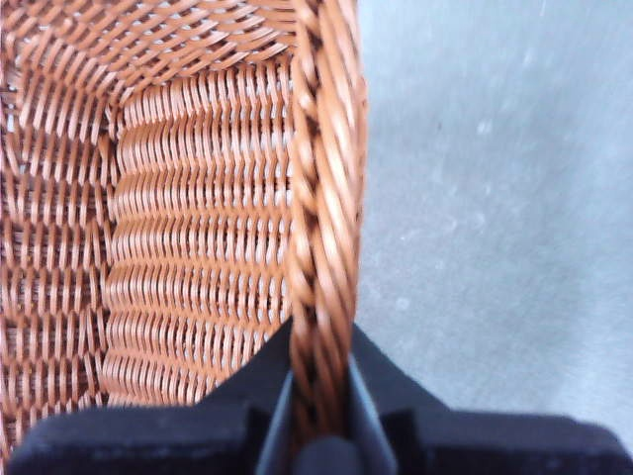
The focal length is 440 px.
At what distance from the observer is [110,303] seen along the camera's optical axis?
0.252 meters

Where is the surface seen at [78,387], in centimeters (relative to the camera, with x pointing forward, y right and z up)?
(24.7, -13.5, -8.4)

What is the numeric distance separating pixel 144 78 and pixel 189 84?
0.028 m

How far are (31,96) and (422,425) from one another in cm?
25.6

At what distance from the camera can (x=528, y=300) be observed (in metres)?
0.369

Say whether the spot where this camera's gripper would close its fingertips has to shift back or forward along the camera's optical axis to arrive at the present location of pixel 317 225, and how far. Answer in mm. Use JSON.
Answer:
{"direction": "back", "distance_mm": 34}

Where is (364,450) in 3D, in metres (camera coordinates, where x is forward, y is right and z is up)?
(0.086, 0.008, -0.041)

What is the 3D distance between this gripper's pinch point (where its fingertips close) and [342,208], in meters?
0.049

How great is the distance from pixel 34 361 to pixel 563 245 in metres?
0.384

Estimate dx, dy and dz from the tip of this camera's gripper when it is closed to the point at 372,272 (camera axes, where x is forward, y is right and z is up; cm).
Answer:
(26.5, 4.3, -0.7)

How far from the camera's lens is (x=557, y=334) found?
1.174ft

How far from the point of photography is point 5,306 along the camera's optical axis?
0.225 meters

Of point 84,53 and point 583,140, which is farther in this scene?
point 583,140

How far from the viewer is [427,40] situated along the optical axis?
0.456 meters

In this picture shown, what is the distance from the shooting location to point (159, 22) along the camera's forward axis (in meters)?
0.199

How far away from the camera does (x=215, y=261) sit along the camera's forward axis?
8.49 inches

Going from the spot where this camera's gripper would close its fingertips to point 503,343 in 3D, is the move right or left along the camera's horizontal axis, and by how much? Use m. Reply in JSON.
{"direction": "right", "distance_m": 0.146}

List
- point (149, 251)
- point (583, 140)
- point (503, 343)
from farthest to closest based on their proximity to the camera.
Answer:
point (583, 140) > point (503, 343) > point (149, 251)

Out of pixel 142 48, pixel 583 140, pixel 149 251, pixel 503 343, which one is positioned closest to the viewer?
pixel 142 48

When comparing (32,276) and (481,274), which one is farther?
(481,274)

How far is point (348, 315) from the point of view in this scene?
3.86 inches

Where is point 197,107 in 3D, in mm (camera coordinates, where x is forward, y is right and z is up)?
(231, -66, 67)

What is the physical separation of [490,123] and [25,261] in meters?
0.381

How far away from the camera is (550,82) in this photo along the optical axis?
41.9 cm

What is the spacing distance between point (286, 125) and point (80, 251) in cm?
14.1

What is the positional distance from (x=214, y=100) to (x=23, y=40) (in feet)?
0.317

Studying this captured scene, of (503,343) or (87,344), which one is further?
(503,343)
